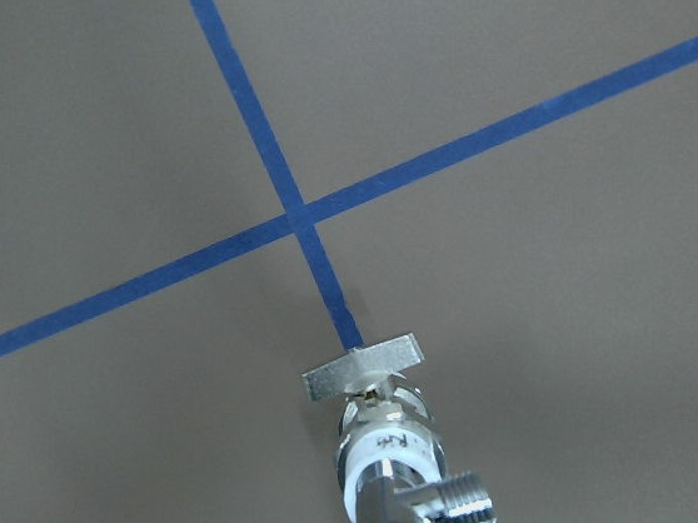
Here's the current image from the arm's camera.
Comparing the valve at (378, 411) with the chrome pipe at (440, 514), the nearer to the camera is the chrome pipe.
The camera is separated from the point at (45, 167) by 11 inches.
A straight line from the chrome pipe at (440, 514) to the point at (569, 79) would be 8 inches long.
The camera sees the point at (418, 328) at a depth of 11 inches.
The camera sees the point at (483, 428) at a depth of 11 inches.
